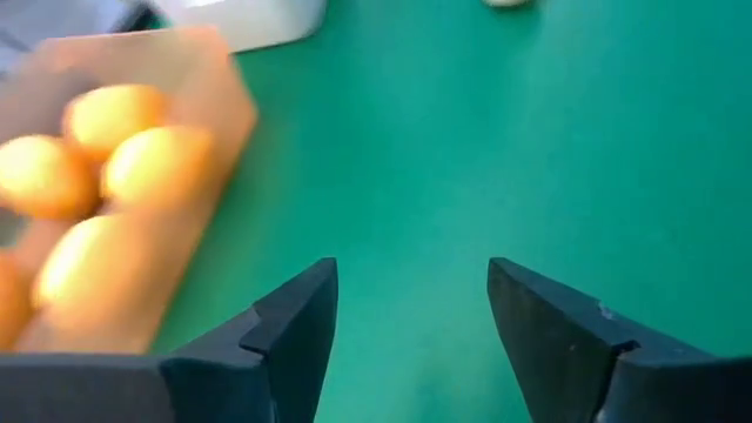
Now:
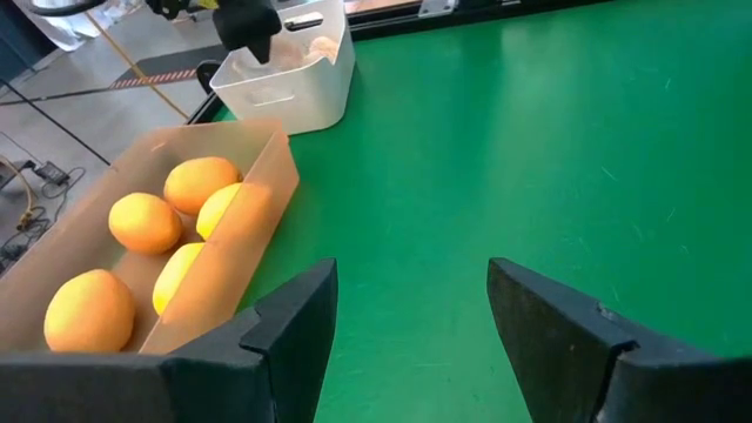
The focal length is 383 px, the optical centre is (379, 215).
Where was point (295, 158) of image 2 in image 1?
[250, 85]
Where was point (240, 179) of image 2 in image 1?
[171, 116]
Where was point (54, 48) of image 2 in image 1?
out of view
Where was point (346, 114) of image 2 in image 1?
[325, 20]
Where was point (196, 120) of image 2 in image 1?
[129, 26]
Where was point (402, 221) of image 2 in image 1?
[396, 185]
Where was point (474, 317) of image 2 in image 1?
[494, 344]
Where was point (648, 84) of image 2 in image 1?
out of view
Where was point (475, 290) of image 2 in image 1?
hidden
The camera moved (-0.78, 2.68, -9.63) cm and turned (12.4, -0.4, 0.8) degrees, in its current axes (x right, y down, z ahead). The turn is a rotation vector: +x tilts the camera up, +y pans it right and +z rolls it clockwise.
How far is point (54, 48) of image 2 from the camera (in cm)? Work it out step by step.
Match in image 1: out of view, so can't triangulate
Estimated depth ≈ 464.0 cm
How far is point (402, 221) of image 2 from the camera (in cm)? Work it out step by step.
Match in image 1: (396, 185)
Lens distortion: small
Corrected for the turn = (396, 185) rotated by (-12.4, 0.4, -0.8) degrees = (399, 268)
Disparity in y = 268 - 221 = 47 px
Pixels from centre = 268 - 215 = 53 px
Depth = (focal length * move down - pixels from centre * move ahead) / disparity = (383 * 2.68 - 53 * (-9.63)) / 47 = (1026.44 - (-510.39)) / 47 = 1536.83 / 47 = 32.7 cm
